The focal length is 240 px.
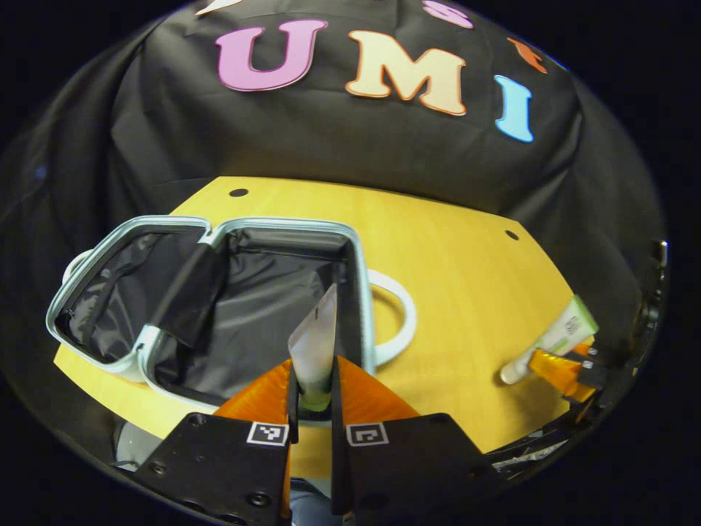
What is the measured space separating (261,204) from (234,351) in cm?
41.2

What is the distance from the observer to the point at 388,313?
1.072 feet

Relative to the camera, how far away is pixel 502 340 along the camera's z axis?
1.022ft

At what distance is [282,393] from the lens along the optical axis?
0.298 ft

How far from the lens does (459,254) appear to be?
1.566ft

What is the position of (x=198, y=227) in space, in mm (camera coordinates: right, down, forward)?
(-253, -70, 330)

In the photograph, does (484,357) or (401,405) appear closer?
(401,405)

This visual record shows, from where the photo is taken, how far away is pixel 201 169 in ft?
1.894

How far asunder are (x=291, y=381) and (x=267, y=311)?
7.74 inches

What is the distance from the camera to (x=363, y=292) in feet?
0.870

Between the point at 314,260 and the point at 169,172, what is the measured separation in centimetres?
66.5

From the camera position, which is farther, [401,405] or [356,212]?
[356,212]

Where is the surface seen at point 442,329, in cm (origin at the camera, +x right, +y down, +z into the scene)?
(14.1, 11.2, 32.0)

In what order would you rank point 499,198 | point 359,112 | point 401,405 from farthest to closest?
1. point 499,198
2. point 359,112
3. point 401,405

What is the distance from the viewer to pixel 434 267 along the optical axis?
43.0cm

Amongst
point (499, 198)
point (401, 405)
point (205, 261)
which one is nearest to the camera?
point (401, 405)

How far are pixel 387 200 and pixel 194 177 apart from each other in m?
0.619

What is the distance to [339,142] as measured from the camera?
55.4cm

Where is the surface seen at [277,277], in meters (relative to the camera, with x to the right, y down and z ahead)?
(-0.106, 0.025, 0.328)

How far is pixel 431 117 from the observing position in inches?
19.17

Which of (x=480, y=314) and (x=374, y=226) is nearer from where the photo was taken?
(x=480, y=314)

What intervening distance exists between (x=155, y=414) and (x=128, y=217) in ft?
2.562

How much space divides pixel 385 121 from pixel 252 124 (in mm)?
356
